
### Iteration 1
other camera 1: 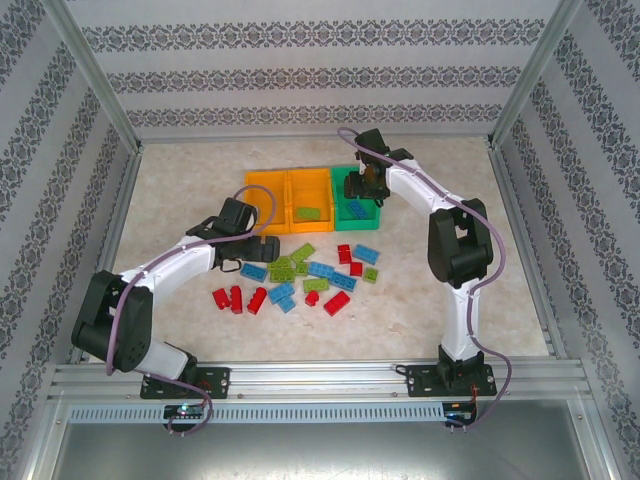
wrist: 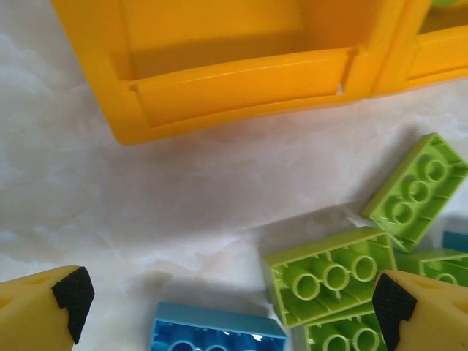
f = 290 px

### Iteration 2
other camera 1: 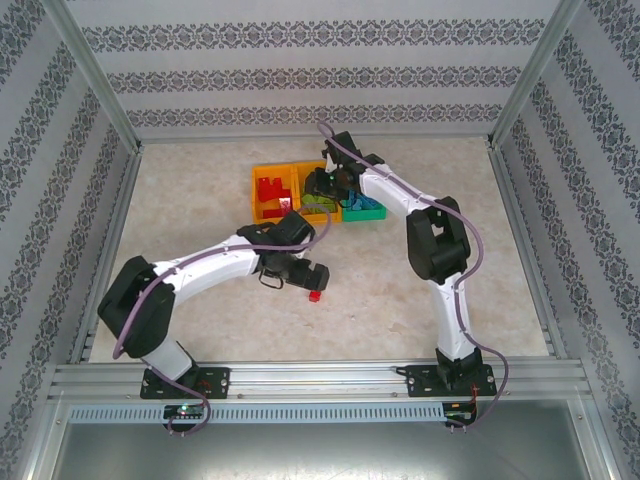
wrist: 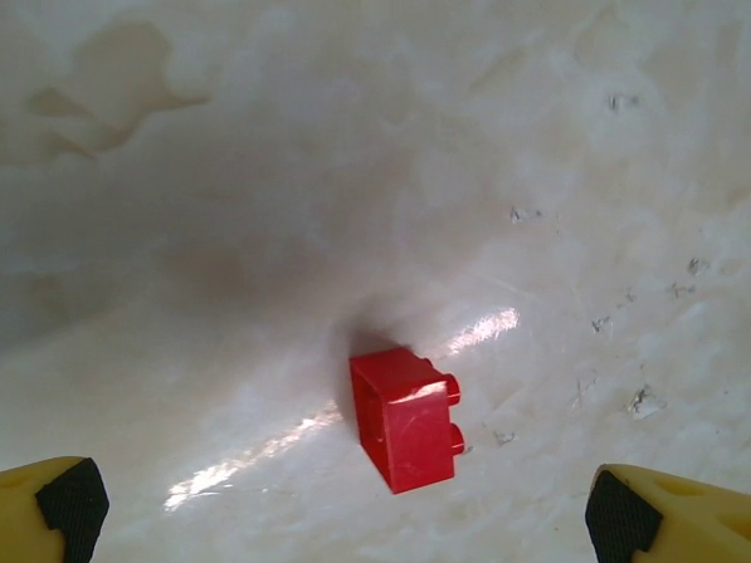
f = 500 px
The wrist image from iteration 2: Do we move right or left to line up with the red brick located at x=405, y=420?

right

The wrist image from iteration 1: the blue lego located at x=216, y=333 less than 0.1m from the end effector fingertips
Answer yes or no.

yes

